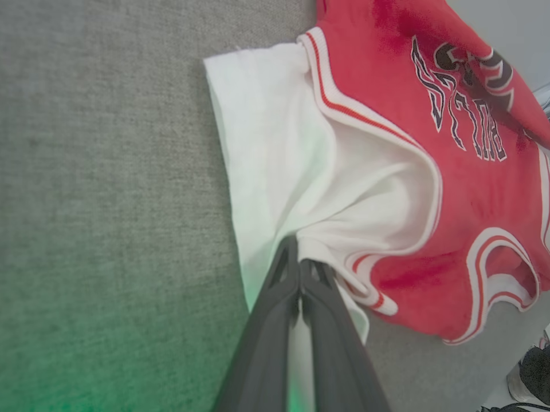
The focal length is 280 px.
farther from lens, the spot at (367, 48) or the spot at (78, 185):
The spot at (367, 48).
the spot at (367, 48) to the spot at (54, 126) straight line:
16.2 cm.
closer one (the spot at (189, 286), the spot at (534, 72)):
The spot at (189, 286).
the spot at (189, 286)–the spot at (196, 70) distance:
8.7 cm.
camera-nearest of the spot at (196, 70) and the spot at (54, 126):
The spot at (54, 126).
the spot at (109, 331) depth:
8.4 cm.
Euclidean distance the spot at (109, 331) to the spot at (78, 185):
4.4 cm.
